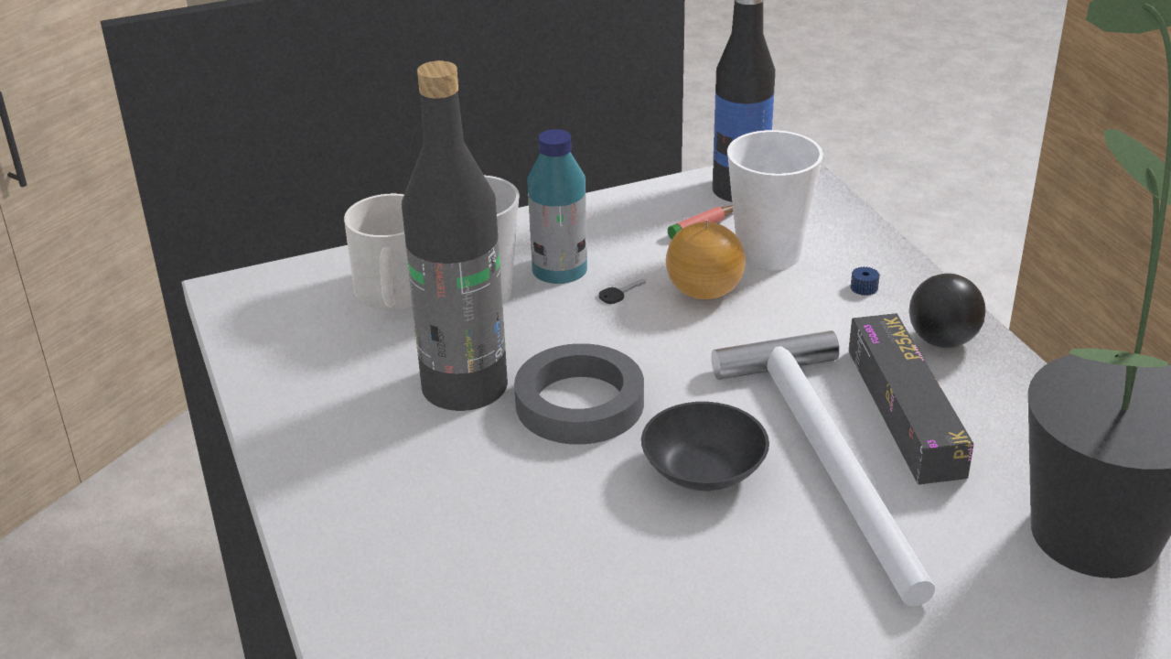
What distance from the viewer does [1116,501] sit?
3.306ft

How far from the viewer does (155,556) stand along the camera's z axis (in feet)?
7.985

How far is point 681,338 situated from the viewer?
1.327 meters

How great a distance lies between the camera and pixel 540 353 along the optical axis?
1.271 m

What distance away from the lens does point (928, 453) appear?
3.730ft

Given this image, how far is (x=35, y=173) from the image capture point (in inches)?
90.40

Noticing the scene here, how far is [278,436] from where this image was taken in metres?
1.224

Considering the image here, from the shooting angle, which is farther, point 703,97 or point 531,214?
point 703,97

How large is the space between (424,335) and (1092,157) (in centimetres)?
89.7

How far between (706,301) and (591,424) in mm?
236

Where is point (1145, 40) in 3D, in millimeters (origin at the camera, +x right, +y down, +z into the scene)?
(606, -312, 1568)

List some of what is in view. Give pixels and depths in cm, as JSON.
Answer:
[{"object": "cup", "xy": [773, 197], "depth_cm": 135.8}, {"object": "bowl", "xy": [704, 445], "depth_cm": 119.5}]

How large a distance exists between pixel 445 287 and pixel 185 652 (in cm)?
131.3

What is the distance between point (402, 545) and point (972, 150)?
2.721m

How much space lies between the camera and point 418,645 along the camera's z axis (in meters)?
1.028

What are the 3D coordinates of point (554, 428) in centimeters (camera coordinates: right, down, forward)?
(-2.5, 8.2, 120.1)

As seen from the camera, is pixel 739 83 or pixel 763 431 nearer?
pixel 763 431

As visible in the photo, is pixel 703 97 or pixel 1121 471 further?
pixel 703 97
